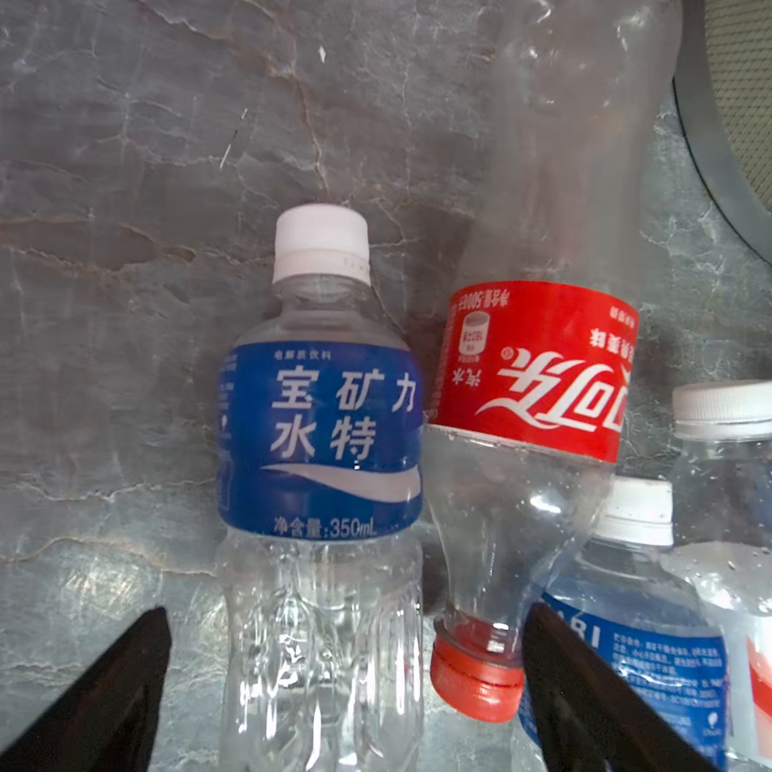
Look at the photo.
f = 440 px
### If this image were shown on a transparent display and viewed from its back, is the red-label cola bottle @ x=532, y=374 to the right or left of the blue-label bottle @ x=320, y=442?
left

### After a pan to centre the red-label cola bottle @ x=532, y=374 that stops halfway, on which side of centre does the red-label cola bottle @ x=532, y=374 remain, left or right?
right

